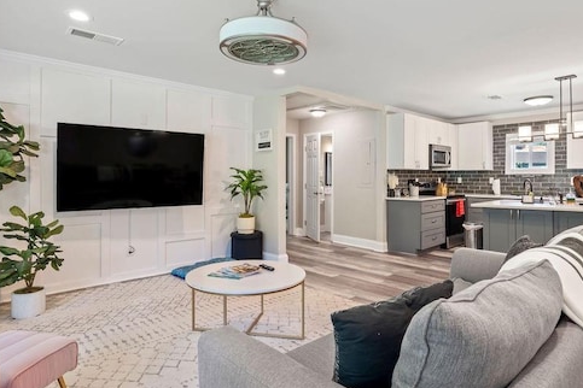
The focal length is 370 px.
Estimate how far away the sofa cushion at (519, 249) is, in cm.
215.9
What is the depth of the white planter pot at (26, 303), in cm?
320.9
